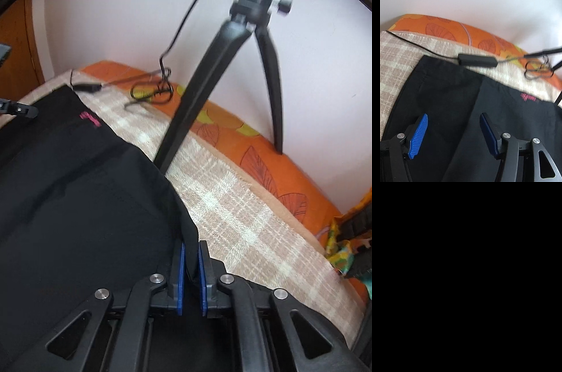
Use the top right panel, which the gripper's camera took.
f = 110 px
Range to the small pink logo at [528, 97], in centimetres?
around 20.0 centimetres
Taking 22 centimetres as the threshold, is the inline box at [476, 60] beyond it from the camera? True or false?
false
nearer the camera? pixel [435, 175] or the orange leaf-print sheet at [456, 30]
pixel [435, 175]
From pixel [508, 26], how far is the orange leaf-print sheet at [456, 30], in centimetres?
around 14.0 centimetres
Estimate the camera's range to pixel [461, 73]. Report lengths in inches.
around 6.7 inches
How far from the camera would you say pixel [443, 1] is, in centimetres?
around 18.8 centimetres
